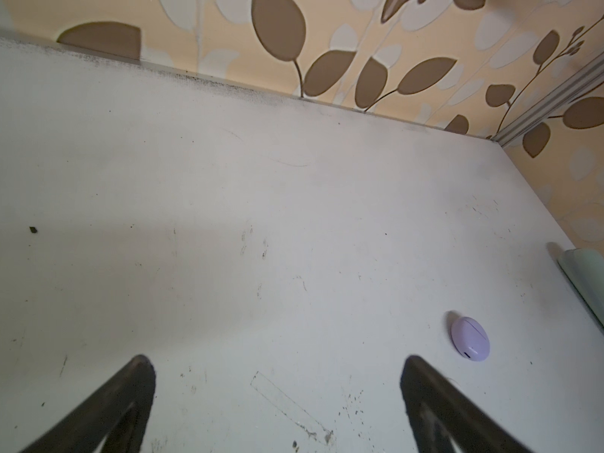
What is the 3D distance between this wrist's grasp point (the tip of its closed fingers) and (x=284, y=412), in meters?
0.16

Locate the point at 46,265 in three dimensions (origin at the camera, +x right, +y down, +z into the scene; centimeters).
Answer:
(-20.9, 3.0, 18.7)

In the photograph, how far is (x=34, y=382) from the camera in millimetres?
157

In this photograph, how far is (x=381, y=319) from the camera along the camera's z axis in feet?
1.03

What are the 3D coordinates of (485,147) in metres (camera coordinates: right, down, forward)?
(0.495, -0.202, 0.737)

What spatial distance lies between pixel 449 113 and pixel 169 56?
2.117 ft

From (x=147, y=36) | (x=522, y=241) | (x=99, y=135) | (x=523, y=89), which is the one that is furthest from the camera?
(x=523, y=89)

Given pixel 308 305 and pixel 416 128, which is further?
pixel 416 128

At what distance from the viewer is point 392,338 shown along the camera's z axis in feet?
1.01

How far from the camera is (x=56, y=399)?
159 mm

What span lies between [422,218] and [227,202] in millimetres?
332

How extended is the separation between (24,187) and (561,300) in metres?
0.81

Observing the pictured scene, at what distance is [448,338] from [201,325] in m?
0.31

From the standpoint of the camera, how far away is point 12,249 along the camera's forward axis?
0.597 feet

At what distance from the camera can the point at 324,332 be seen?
0.893 ft

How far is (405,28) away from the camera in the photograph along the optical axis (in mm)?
446

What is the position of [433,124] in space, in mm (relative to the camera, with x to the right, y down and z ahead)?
(336, -247, 688)

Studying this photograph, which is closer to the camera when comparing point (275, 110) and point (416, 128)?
point (275, 110)

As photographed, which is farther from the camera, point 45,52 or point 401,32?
point 401,32

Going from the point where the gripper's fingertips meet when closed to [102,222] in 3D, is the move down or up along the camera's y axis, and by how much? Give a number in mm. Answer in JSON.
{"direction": "up", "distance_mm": 54}

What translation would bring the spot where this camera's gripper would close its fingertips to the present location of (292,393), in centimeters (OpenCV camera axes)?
(0.0, 9.2, 13.7)

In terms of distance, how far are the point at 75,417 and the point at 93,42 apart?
446mm

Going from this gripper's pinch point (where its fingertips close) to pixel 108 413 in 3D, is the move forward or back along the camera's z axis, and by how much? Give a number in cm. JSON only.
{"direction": "back", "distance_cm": 2.8}

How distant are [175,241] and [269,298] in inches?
4.31

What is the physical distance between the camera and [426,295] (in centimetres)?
36.6

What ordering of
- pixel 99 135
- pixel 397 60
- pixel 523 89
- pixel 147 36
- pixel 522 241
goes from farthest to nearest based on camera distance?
pixel 523 89 → pixel 522 241 → pixel 397 60 → pixel 147 36 → pixel 99 135

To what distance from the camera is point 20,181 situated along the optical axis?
0.20 m
